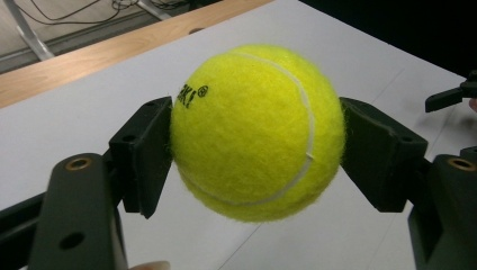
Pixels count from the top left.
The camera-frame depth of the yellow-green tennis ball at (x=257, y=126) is 0.062 meters.
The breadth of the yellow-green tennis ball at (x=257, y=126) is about 0.053 meters.
